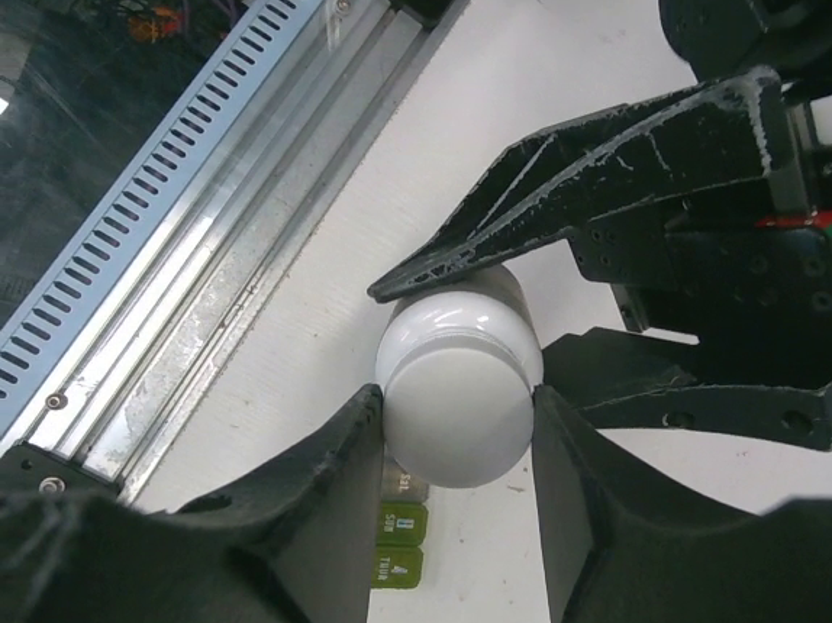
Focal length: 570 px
The white bottle sits 2 centimeters from the gripper's fingertips.
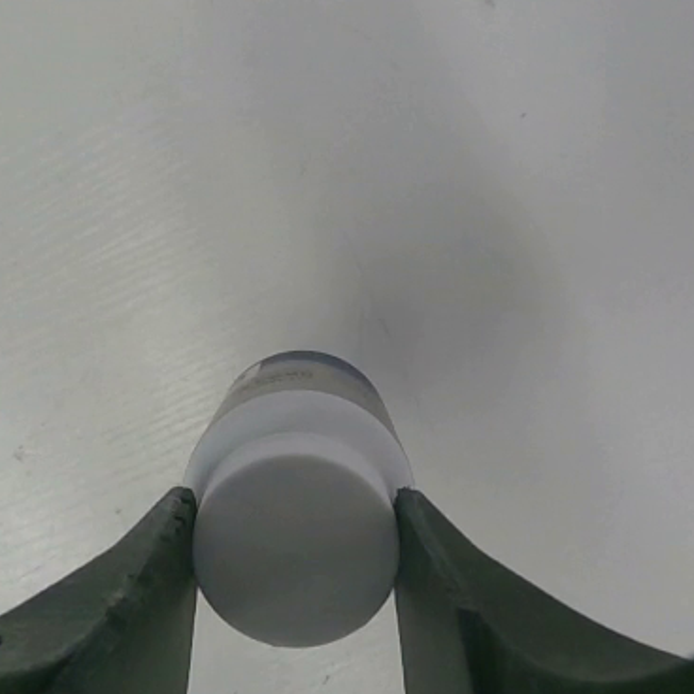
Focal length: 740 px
The white pill bottle sits 2 centimeters from the gripper's fingertips.
